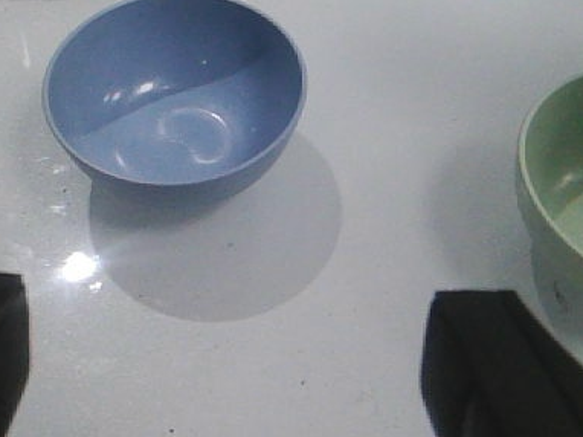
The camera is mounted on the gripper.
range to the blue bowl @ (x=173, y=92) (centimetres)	43.5
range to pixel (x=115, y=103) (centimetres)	42.2
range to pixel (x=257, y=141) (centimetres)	41.0
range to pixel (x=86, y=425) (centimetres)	33.7
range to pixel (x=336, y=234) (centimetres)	39.5
